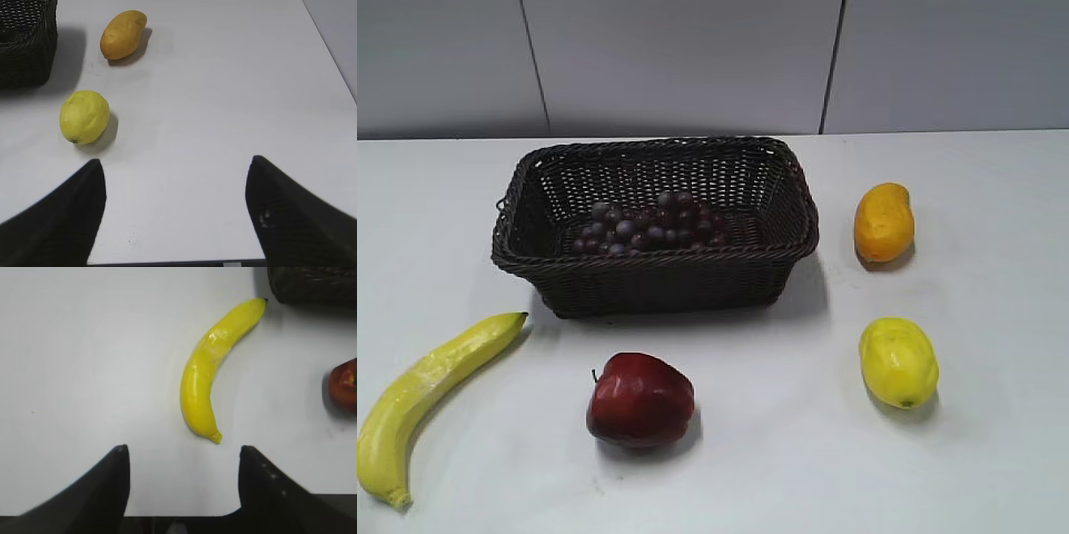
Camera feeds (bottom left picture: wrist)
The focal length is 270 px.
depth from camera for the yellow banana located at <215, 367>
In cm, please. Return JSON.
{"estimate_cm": 29}
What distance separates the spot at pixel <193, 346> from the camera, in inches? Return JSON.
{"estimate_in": 13}
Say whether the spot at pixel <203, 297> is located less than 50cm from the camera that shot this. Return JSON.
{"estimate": true}
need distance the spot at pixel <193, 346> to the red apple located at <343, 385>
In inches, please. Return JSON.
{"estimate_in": 7}
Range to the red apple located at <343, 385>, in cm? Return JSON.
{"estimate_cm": 30}
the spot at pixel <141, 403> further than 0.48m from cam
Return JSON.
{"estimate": false}
